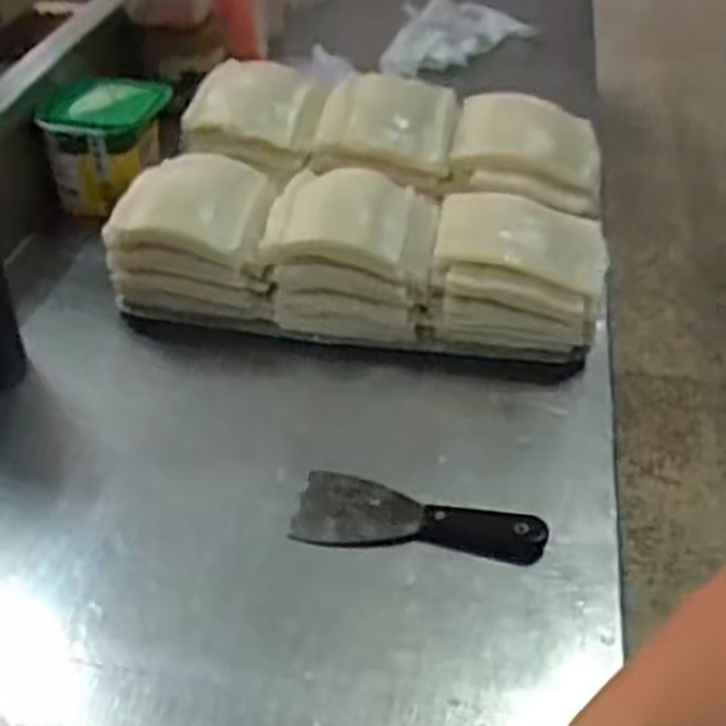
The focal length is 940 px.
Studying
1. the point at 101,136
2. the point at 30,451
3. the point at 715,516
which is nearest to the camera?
the point at 30,451

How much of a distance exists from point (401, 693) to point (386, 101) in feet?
2.134

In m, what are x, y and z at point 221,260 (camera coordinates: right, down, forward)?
(-0.136, -0.099, 0.900)

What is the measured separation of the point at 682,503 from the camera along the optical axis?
1.891 metres

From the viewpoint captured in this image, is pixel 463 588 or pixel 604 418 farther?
pixel 604 418

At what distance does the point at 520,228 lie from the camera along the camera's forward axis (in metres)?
0.916

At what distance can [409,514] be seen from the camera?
30.50 inches

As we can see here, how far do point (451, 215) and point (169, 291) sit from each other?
0.290 metres

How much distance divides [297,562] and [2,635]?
22.1cm

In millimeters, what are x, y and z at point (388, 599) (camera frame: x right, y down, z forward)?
(19, 180, 717)

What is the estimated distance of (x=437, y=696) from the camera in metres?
0.652

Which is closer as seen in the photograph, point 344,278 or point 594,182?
point 344,278

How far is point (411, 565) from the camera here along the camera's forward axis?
2.426 ft

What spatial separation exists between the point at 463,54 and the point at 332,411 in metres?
0.841

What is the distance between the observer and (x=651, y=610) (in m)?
1.694

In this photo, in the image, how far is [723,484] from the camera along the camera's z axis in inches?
76.26

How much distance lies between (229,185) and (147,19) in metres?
0.428

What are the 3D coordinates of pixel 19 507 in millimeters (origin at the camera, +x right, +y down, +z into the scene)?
(-282, 119, 777)

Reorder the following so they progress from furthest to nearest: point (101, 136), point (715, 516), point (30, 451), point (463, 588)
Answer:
point (715, 516) → point (101, 136) → point (30, 451) → point (463, 588)

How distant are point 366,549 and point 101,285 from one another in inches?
17.96

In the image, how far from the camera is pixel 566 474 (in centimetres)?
81.0

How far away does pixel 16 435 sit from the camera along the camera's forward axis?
81.9 centimetres

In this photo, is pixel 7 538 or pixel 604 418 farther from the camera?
pixel 604 418
